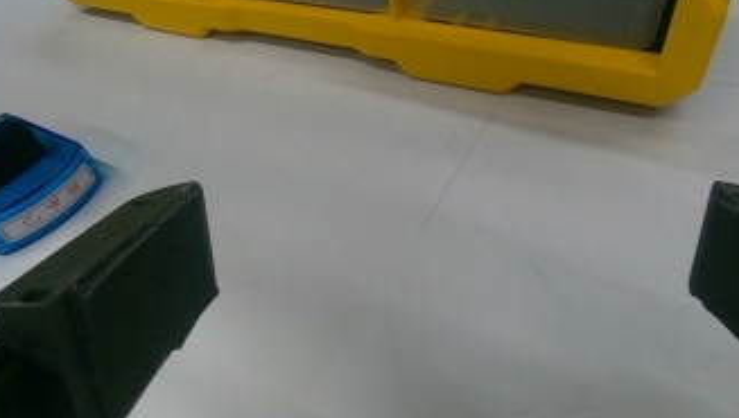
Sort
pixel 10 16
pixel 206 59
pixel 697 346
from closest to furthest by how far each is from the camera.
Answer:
1. pixel 697 346
2. pixel 206 59
3. pixel 10 16

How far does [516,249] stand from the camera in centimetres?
16.4

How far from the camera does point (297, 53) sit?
27.6 cm

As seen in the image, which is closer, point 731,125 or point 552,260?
point 552,260

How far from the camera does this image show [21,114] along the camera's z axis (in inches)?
10.51

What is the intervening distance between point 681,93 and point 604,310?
0.323 feet

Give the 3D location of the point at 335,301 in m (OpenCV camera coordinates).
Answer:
(-0.010, 0.030, 0.161)

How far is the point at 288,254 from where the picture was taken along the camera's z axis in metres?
0.178

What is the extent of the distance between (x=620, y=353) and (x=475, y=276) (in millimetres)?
48

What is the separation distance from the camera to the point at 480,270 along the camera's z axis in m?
0.161

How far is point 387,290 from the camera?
6.34 inches

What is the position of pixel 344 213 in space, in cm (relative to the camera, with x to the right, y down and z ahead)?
(-0.9, 0.2, 18.7)

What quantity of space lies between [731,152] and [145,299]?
0.206m

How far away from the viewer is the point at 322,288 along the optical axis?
0.165 metres

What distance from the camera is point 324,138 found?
0.723 feet

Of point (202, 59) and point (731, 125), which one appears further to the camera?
point (202, 59)

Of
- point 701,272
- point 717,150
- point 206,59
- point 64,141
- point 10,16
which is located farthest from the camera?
point 10,16

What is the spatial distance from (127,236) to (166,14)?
0.276 metres

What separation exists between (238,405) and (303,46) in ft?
0.664

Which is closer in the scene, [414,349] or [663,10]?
[414,349]

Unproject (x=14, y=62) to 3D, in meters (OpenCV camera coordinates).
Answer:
(-0.214, -0.089, 0.311)

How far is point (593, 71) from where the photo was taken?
192 millimetres
